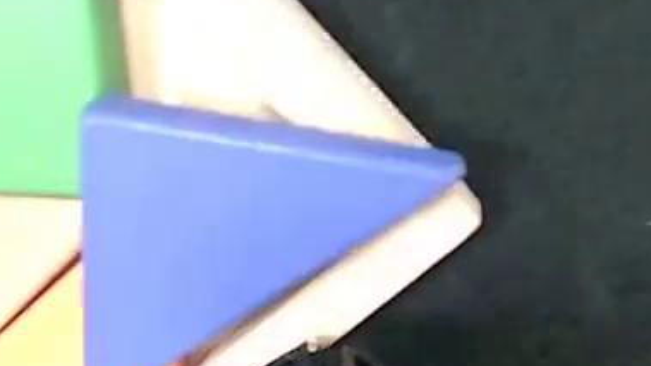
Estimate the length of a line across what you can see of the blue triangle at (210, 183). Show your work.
Physical size ≈ 3.2 cm
Edge pixels: (162, 105), (281, 295)
Apparent size = sqrt((281 - 162)^2 + (295 - 105)^2) = 224 px
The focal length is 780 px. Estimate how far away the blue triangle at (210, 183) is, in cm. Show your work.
Distance = focal length * physical size / apparent size = 780 * 3.2 / 224 = 11.1 cm
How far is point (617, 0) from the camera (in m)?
0.105
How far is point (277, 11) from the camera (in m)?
0.105
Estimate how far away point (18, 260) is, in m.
0.122
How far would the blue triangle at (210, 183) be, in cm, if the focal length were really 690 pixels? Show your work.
Distance = focal length * physical size / apparent size = 690 * 3.2 / 224 = 9.9 cm
